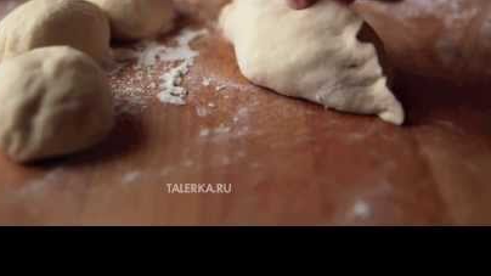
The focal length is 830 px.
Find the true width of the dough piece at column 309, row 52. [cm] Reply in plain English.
The dough piece at column 309, row 52 has a width of 5.1 centimeters.
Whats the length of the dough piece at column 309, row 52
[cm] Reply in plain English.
Measured along its longest side, the dough piece at column 309, row 52 is about 10.0 centimeters.
